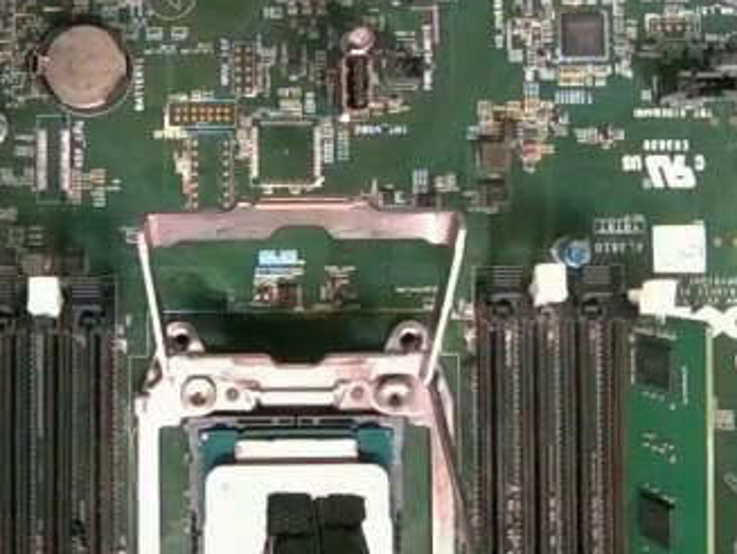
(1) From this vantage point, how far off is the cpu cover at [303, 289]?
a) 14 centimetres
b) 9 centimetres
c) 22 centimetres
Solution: c)
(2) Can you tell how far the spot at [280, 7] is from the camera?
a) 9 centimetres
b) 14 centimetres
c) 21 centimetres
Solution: c)
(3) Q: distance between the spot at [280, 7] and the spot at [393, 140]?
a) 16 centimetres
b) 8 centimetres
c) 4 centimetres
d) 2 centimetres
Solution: c)
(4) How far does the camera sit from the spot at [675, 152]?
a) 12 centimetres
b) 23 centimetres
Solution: b)
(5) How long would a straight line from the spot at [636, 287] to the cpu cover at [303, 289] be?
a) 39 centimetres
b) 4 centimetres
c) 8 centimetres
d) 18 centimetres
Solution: c)
